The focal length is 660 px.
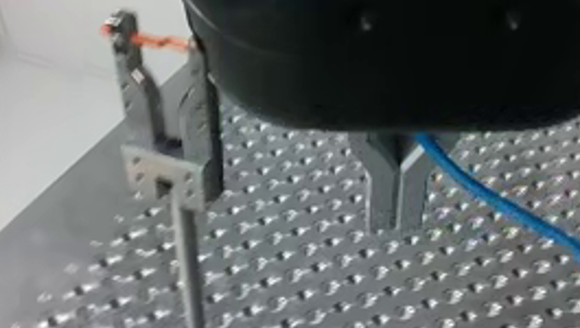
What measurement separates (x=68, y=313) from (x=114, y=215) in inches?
2.67

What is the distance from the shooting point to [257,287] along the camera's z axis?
0.339 m

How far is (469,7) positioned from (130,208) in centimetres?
32.6

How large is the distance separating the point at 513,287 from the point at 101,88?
59.55 inches

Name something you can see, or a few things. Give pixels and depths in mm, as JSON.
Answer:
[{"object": "grey clip", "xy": [167, 147], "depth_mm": 226}, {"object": "thin post", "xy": [191, 298], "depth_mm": 276}]

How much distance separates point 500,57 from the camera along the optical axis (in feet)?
0.274

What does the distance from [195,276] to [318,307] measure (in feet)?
0.273

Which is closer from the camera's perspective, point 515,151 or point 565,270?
point 565,270

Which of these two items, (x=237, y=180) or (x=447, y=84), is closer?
(x=447, y=84)

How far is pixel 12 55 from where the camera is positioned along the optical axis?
1.817 meters

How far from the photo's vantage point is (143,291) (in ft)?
1.103

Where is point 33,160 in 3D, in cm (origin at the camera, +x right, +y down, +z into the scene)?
(-55.7, -0.7, 150.9)

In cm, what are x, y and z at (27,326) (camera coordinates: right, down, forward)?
(-12.1, 7.6, 31.9)

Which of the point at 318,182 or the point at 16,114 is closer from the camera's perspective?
the point at 318,182

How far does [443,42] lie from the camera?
8.2 centimetres

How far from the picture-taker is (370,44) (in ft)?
0.272

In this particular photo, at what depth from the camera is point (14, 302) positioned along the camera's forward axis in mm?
329

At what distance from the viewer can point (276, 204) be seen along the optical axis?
0.387 metres
